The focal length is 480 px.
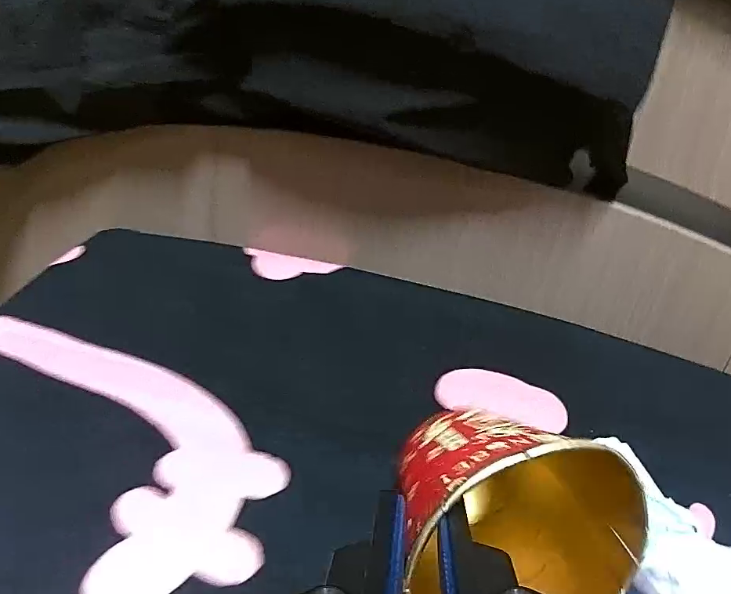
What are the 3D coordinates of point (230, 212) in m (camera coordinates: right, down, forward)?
(-0.108, -0.070, 0.374)

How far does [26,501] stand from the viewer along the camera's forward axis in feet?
0.55

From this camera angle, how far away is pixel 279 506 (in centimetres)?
18.6

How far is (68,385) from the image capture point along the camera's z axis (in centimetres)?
23.2

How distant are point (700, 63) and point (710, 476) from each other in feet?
0.87

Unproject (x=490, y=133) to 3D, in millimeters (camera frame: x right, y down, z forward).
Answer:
(73, -102, 276)

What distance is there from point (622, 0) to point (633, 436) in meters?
0.26

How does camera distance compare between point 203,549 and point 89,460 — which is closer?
point 203,549

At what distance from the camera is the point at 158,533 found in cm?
16.7

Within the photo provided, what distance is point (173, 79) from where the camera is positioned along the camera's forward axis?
0.30 metres

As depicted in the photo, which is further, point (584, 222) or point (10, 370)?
point (584, 222)

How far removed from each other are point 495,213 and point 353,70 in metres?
0.14

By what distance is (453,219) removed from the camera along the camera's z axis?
0.33 metres

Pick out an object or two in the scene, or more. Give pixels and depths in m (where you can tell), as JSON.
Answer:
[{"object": "black cloth", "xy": [291, 62], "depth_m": 0.277}, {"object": "red paper cup", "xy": [464, 469]}]

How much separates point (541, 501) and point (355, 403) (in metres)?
0.12

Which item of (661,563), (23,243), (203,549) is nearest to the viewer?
(661,563)

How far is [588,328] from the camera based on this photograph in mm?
328

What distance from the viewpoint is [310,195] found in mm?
352
